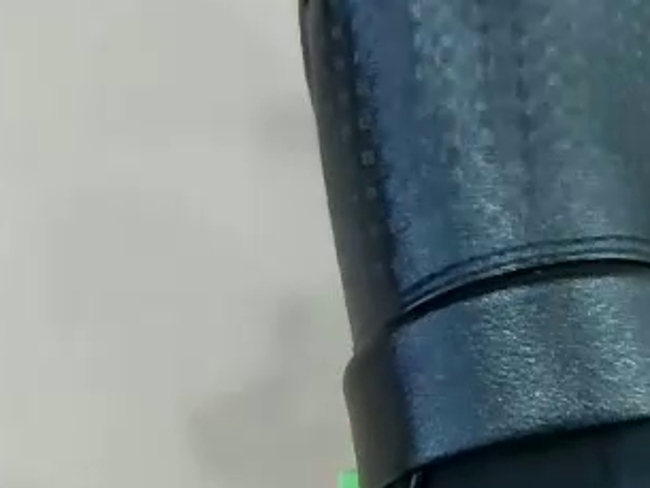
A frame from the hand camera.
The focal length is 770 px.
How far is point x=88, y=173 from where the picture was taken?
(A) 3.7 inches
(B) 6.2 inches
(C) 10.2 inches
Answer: C
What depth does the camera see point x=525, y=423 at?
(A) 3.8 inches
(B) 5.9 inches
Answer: A
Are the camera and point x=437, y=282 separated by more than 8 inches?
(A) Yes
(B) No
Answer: B
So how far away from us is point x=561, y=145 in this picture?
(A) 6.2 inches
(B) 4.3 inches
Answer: B
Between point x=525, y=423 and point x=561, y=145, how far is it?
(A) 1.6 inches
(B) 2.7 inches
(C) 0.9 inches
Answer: A
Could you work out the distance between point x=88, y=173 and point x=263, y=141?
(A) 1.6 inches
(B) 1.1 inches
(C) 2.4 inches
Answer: C
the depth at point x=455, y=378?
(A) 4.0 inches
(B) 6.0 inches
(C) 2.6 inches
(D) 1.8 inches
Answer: A
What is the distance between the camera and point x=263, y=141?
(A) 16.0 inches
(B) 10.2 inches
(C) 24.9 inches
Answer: B
